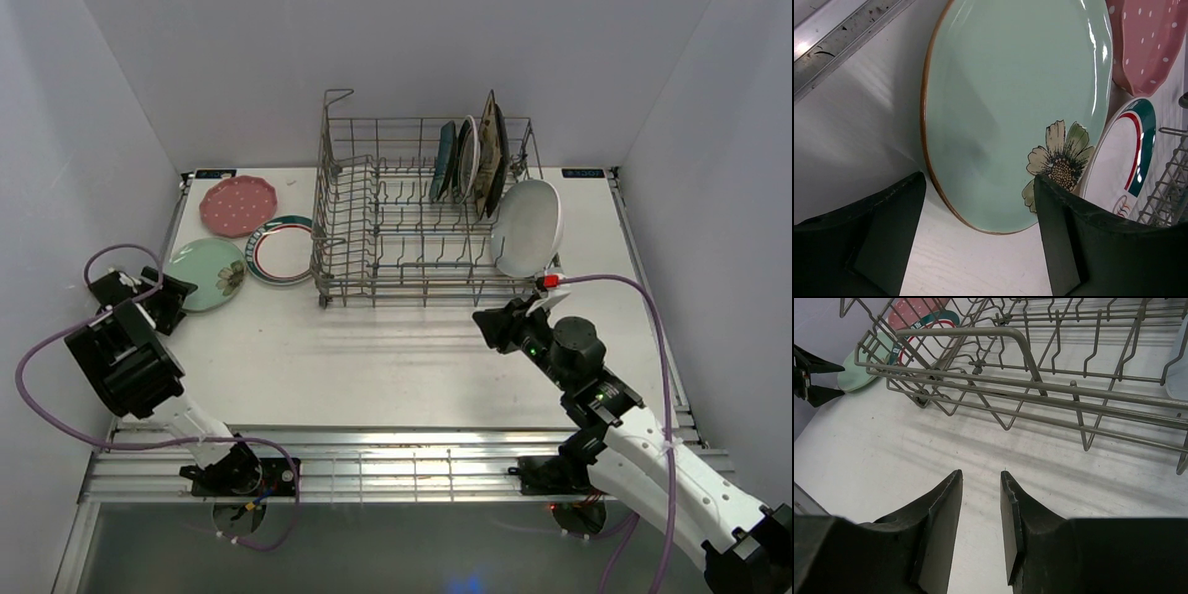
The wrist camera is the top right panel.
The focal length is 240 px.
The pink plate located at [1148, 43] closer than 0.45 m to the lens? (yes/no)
yes
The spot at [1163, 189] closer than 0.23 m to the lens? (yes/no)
no
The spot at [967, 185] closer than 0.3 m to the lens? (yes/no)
yes
